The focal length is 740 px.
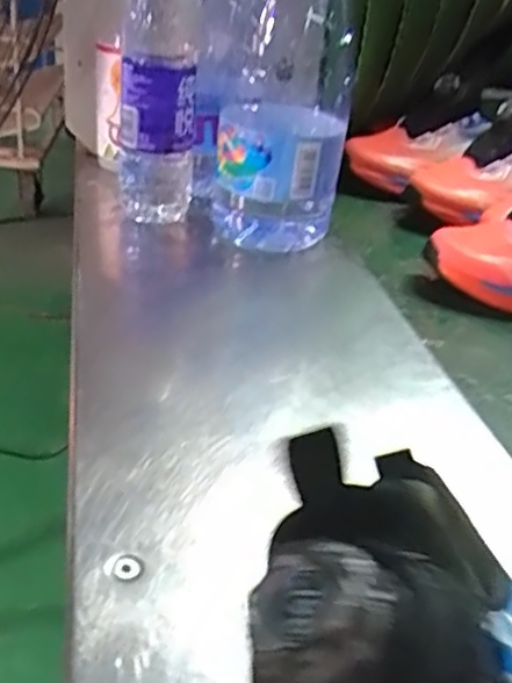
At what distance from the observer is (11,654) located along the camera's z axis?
3.531 feet

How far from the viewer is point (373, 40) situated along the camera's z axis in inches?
32.07

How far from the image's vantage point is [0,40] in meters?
2.080

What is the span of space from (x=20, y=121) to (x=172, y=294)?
5.613ft

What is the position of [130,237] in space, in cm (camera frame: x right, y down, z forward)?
(-11.2, -9.3, 65.9)

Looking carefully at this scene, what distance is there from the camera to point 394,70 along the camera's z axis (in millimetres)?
831

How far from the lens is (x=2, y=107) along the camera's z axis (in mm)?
2129

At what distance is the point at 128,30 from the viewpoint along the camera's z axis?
57.7cm

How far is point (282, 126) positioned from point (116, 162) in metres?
0.198

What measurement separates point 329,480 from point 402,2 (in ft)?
2.365

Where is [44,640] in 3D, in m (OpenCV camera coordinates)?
(-0.312, 0.442, 1.084)

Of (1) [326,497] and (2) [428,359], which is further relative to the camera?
(2) [428,359]

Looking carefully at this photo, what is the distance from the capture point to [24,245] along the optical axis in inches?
79.37

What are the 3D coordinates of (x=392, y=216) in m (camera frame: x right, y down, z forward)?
(0.147, -0.134, 0.804)

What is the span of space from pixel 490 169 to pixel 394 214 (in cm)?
10.5

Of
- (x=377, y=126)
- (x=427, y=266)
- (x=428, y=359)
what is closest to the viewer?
(x=428, y=359)

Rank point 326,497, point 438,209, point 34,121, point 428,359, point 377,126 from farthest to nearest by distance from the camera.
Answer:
point 34,121, point 377,126, point 438,209, point 428,359, point 326,497

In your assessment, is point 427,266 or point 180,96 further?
point 427,266

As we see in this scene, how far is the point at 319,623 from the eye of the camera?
0.133m

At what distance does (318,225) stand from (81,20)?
0.302 m

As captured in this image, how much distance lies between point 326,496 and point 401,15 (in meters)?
0.738

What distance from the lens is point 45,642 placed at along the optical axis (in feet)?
3.538

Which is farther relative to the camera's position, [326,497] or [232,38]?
[232,38]
